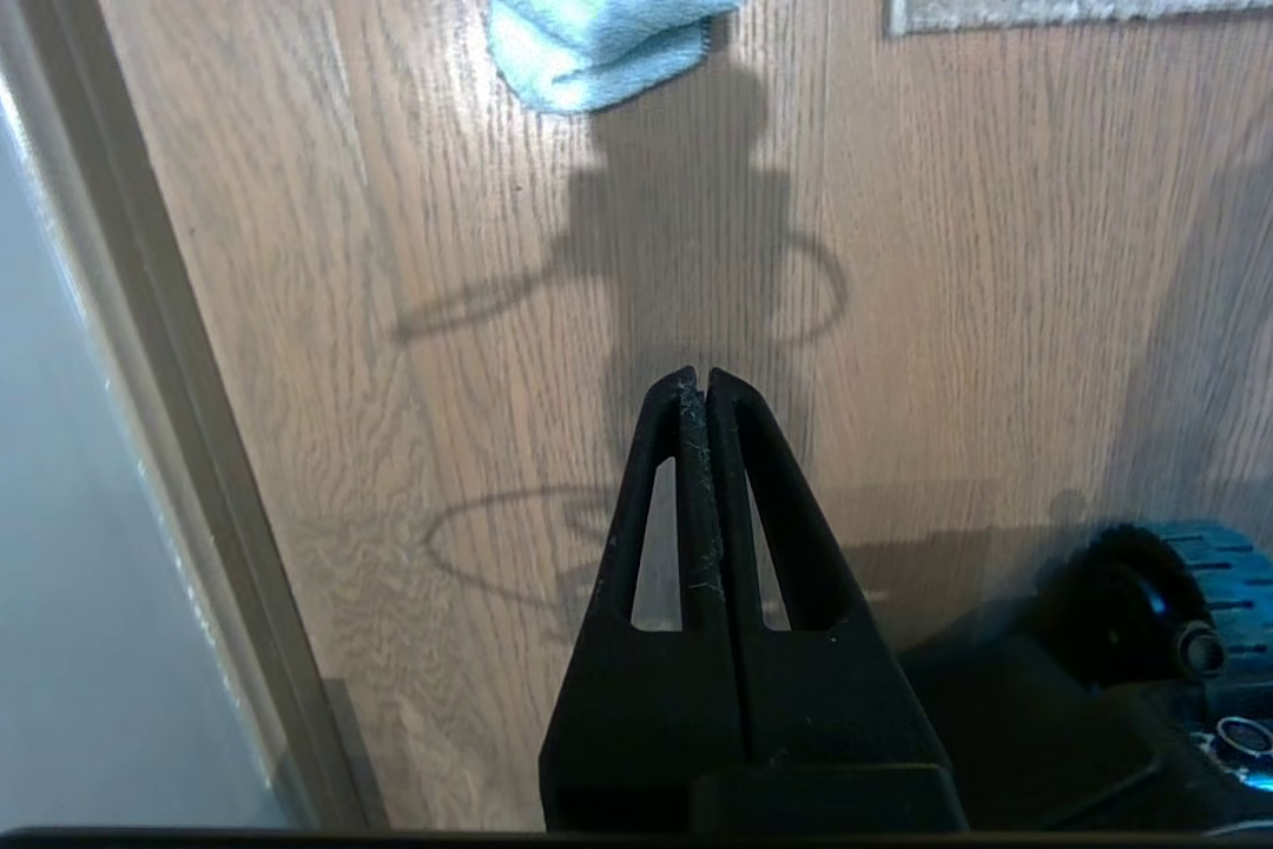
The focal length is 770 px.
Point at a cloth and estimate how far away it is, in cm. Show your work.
Position in the image: (585, 51)
Edge pixels: (493, 56), (703, 56)
Apparent size = 703 - 493 = 210 px
Real size ~ 10.6 cm
Depth = focal length * real size / apparent size = 770 * 10.6 / 210 = 38.9 cm
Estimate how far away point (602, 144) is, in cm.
42.2
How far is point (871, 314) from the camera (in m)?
0.47
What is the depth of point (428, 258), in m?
0.45
